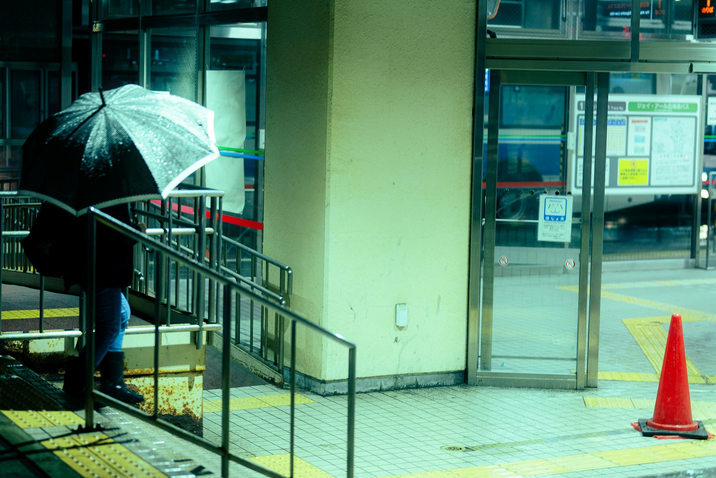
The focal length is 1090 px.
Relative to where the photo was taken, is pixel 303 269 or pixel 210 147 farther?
pixel 303 269

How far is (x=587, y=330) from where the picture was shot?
336 inches

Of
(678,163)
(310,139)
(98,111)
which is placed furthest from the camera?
(678,163)

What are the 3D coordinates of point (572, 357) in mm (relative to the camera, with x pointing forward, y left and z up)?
(8606, -1682, -929)

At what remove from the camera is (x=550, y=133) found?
387 inches

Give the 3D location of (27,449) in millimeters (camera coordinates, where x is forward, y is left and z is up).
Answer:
(4742, 1435, -913)

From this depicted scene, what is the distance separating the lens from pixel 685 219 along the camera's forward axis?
15.5 m

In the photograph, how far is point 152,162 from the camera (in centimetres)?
565

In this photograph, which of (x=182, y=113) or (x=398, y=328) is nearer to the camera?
(x=182, y=113)

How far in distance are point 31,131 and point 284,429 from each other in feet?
22.0

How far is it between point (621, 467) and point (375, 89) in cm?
318

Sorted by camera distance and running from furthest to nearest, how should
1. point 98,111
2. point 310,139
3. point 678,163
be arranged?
1. point 678,163
2. point 310,139
3. point 98,111

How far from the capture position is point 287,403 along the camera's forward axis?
787 centimetres

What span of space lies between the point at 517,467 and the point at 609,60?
3379 millimetres

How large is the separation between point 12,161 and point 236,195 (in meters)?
3.99

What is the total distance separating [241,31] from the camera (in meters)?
9.23

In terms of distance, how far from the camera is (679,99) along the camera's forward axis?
9907 millimetres

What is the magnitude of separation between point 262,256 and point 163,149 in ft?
8.95

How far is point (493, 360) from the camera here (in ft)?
28.4

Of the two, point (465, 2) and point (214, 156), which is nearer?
point (214, 156)

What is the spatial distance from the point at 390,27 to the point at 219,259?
212cm

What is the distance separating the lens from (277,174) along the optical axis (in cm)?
849

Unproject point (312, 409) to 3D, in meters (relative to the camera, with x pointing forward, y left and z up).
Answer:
(7.75, 0.33, -1.20)
